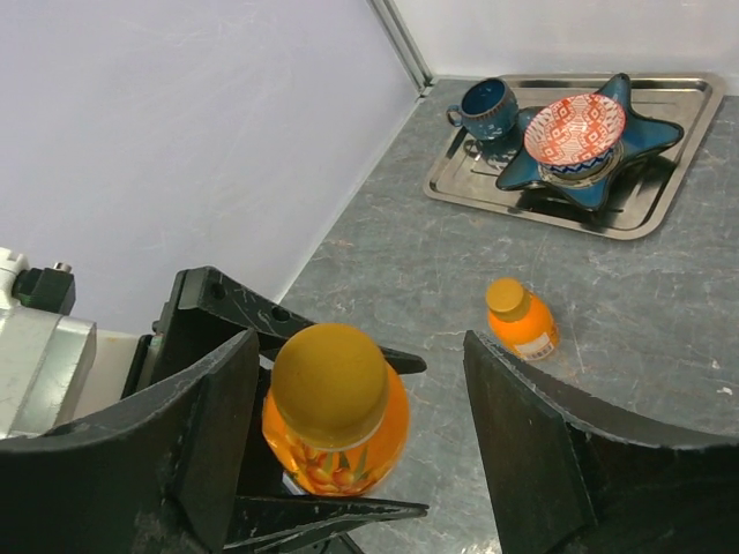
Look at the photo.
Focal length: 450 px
(1) Edge to edge, how wide is the cap at (x=329, y=372)? A rough figure will do. Spell it out.
Solution: Forty millimetres
(2) Compute the depth of the cap at (x=329, y=372) in camera coordinates. A rough figure will do. Spell it out.
Solution: One hundred fifty-two millimetres
(3) What's the distance from my viewpoint to the bottle at (x=337, y=412)? A rough figure will do. Spell it out.
Solution: One hundred forty-seven millimetres
